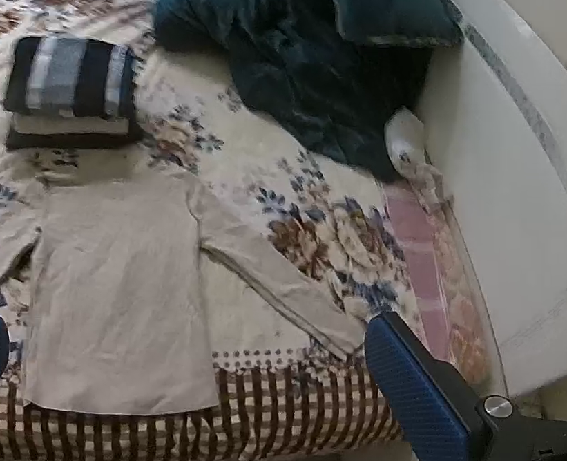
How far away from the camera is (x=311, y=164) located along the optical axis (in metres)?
0.75

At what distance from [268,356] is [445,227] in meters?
0.44

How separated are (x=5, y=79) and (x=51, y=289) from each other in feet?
1.47

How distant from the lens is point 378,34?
772 millimetres

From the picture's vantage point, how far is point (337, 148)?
79.2 centimetres

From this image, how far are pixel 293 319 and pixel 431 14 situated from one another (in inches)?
26.93

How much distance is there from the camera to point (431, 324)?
66.1 centimetres

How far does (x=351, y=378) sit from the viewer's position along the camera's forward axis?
566 mm

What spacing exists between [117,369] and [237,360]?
0.15 meters

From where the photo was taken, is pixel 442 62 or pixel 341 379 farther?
pixel 442 62

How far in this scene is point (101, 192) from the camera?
0.58 m

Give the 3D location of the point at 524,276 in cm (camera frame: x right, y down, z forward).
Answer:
(43.3, 8.9, 66.9)

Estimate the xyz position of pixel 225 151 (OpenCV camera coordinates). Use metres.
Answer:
(-0.096, -0.132, 0.702)

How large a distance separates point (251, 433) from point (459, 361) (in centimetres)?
36.6

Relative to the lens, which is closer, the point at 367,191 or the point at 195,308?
the point at 195,308

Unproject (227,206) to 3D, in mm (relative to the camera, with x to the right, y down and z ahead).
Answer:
(-85, -37, 646)

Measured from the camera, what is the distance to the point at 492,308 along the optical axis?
722 millimetres

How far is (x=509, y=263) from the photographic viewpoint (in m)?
0.71

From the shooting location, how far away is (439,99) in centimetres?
90.5

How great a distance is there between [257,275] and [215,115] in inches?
12.40
